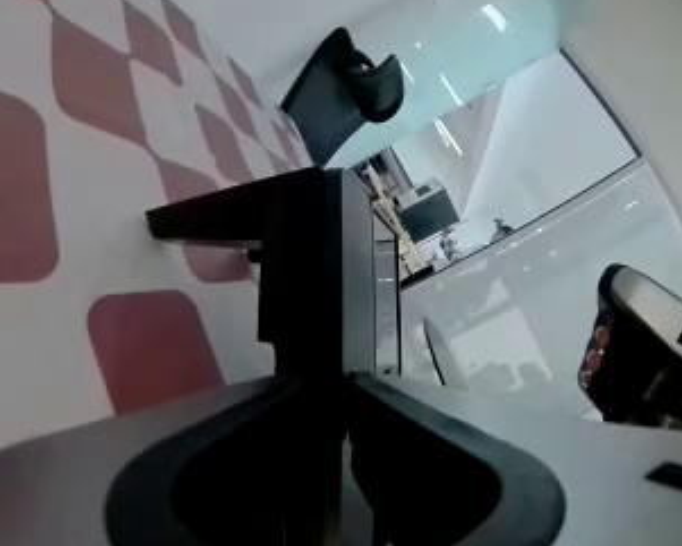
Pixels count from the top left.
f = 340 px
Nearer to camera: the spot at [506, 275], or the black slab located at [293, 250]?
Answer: It looks like the black slab located at [293, 250] is nearer.
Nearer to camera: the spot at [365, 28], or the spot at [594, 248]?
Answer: It looks like the spot at [365, 28] is nearer.
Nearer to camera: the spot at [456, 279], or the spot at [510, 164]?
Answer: It looks like the spot at [456, 279] is nearer.
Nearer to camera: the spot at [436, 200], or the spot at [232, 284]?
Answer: It looks like the spot at [232, 284] is nearer.
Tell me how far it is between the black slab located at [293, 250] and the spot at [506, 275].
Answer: roughly 211 cm
